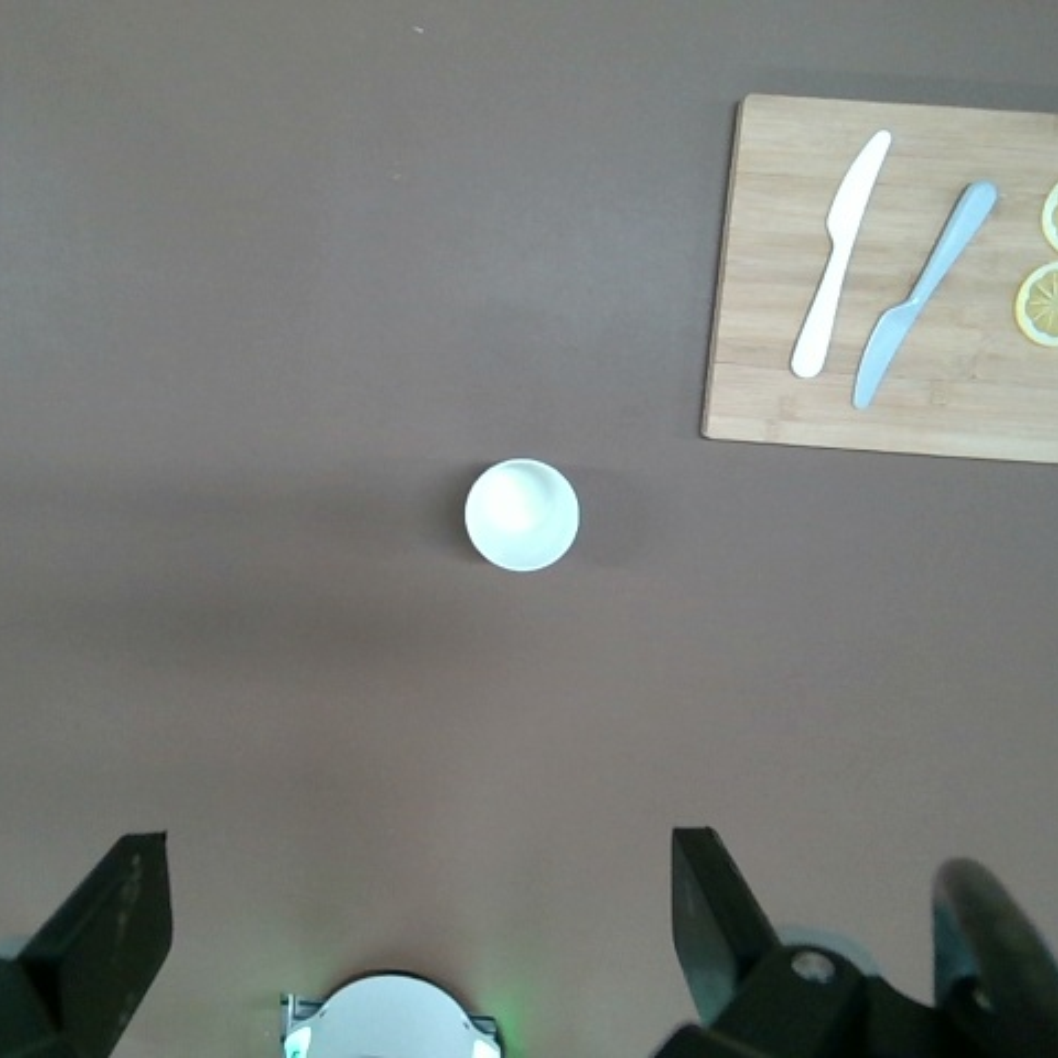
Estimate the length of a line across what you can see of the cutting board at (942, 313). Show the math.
Real size ≈ 23.9 cm
Endpoints: (933, 452), (957, 109)
Size in the image = √((957 − 933)² + (452 − 109)²) = 344 px
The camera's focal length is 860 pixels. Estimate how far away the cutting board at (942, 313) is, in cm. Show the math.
Depth = focal length × real size ÷ size in the image = 860 × 23.9 ÷ 344 = 59.8 cm
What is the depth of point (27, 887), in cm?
73.0
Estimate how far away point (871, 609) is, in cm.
66.5
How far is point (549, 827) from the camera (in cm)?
70.8
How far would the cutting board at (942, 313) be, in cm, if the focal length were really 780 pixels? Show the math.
Depth = focal length × real size ÷ size in the image = 780 × 23.9 ÷ 344 = 54.2 cm
